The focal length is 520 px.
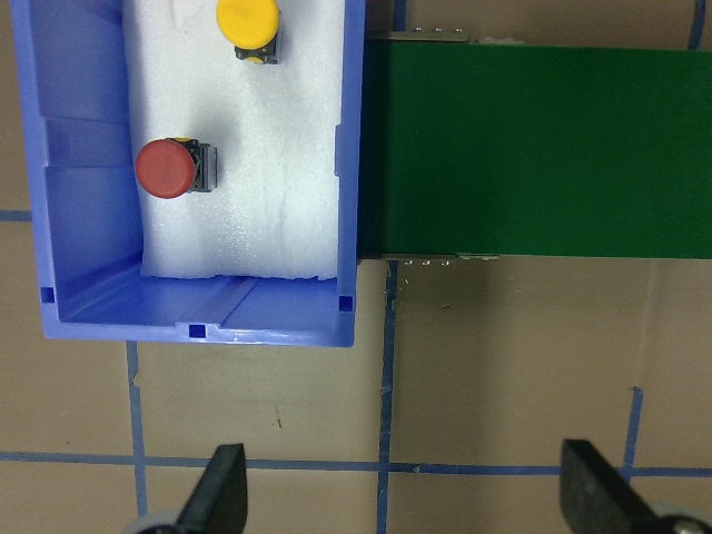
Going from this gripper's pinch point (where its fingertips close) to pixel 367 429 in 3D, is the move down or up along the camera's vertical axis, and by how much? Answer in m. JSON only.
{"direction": "down", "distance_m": 0.098}

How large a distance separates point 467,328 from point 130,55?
1.188 ft

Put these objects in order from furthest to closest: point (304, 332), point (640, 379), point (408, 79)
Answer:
point (640, 379)
point (408, 79)
point (304, 332)

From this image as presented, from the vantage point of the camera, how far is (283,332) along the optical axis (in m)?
0.335

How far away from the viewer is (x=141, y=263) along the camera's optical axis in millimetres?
436

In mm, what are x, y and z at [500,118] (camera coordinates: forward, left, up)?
(368, -101, 108)

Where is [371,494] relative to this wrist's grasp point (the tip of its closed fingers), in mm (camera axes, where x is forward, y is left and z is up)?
(353, 1, -167)

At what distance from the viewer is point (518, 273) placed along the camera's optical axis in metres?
0.465

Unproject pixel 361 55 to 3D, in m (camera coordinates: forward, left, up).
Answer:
(0.297, -0.001, 0.123)

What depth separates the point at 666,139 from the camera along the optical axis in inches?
14.65

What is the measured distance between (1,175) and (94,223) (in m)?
0.156

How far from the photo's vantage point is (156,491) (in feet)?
1.686

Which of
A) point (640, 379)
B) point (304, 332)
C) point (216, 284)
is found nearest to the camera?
point (304, 332)

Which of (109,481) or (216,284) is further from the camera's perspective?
(109,481)

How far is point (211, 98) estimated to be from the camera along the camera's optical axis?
40.3 centimetres

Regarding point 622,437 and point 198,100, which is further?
point 622,437

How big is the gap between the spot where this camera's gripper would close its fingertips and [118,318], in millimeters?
255

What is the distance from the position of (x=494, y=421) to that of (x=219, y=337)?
11.54 inches

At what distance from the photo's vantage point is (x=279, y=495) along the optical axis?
1.687ft

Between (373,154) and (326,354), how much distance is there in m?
0.201

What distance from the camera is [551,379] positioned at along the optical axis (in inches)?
19.18

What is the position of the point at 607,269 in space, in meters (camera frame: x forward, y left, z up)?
(0.465, -0.224, -0.001)

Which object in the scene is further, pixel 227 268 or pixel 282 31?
pixel 227 268

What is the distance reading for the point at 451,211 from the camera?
38.1 centimetres

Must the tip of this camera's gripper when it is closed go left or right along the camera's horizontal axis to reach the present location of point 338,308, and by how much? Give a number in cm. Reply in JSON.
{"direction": "left", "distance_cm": 2.5}

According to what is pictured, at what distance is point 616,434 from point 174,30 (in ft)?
1.741

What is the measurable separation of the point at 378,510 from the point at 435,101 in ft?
1.288
